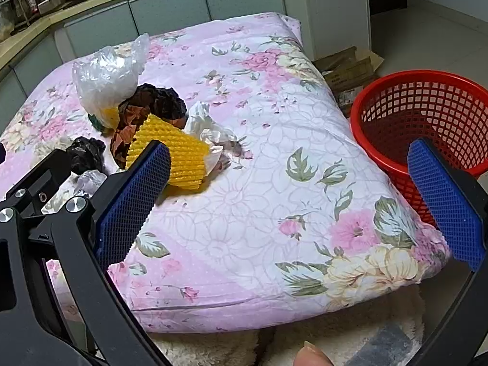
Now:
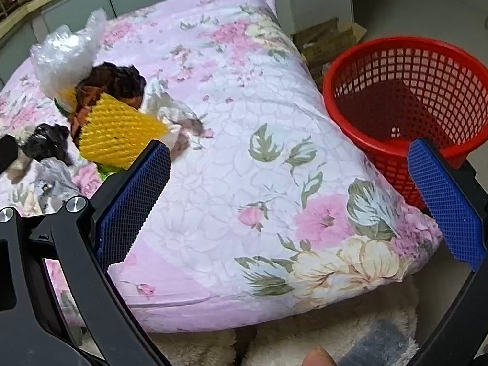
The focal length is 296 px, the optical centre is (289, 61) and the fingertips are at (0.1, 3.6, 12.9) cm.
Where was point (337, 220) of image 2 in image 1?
[365, 230]
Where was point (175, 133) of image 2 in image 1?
[217, 154]
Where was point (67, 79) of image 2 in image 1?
[111, 98]
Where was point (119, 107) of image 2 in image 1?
[164, 127]
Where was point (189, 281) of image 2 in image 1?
[231, 284]
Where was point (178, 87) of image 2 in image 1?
[215, 111]
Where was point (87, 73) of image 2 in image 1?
[131, 93]
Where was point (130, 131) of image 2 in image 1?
[176, 150]
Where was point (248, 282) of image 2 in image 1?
[288, 284]
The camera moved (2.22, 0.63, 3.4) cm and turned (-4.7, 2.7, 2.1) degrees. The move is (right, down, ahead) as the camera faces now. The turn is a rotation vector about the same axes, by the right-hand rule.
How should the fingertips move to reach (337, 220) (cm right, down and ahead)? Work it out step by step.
Match in image 1: (365, 230)
Lens distortion: too large to triangulate
Depth ≈ 18.0 cm
Right of the camera ≈ 3.3 cm
Down from the camera ≈ 10.9 cm
Offset = (right, down, depth) − fingertips = (3.3, 10.9, 18.0) − (0.1, 3.6, 12.9) = (3.2, 7.3, 5.1) cm
Between the fingers? no
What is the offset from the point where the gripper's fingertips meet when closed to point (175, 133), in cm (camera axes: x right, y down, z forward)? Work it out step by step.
Match in image 1: (217, 154)
Lens distortion: too large to triangulate
Depth ≈ 25.4 cm
Right of the camera ≈ -10.7 cm
Down from the camera ≈ 6.8 cm
Offset = (right, down, depth) − fingertips = (-10.7, 6.8, 25.4) − (0.1, 3.6, 12.9) = (-10.8, 3.2, 12.5) cm
Between the fingers? no
